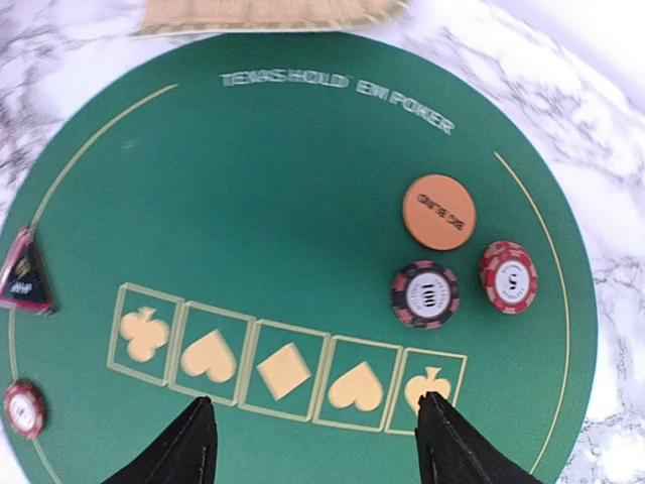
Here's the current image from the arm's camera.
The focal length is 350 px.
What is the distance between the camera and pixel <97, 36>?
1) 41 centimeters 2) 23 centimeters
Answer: 2)
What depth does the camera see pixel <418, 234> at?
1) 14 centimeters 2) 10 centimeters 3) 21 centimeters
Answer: 3)
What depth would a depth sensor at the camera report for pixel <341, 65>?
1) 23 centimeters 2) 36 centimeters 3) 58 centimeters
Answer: 1)
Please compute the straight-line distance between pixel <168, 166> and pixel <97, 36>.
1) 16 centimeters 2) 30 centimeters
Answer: 1)
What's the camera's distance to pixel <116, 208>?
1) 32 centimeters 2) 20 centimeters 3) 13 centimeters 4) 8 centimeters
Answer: 2)
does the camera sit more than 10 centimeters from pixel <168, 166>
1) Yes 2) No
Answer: 1)
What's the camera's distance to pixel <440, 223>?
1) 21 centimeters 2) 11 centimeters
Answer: 1)
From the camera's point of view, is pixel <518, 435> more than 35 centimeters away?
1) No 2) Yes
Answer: 1)
